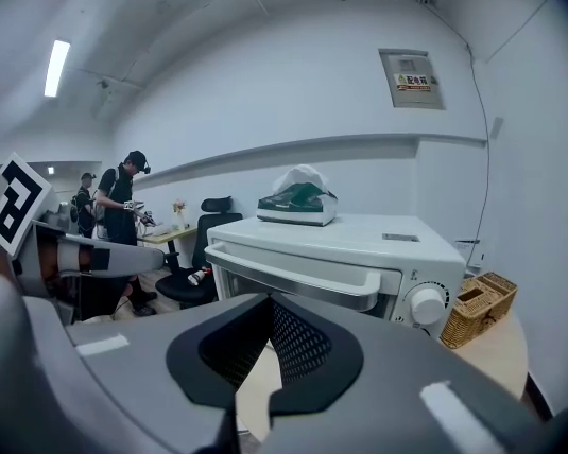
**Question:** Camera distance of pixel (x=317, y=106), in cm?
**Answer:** Approx. 99.5cm.

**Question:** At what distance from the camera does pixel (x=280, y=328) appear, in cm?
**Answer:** Approx. 8.8cm.

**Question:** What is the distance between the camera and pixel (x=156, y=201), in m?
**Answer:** Approx. 1.925m.

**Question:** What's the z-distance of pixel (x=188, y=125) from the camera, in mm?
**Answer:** Approx. 1358mm.

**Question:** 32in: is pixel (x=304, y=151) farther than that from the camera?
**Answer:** Yep.

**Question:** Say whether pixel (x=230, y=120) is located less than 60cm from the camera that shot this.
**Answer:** Nope.

